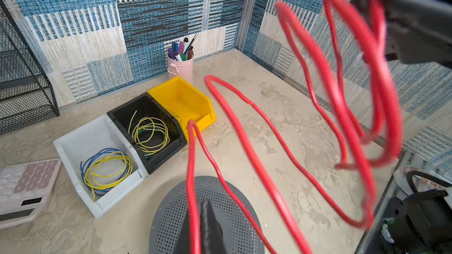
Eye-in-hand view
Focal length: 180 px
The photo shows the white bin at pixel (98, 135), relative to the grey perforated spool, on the left.
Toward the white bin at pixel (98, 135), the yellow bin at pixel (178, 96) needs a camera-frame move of 18.2 centimetres left, 10.0 centimetres down and 16.6 centimetres back.
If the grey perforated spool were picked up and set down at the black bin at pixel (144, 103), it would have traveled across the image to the left.
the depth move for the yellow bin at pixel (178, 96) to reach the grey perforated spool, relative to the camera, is closer
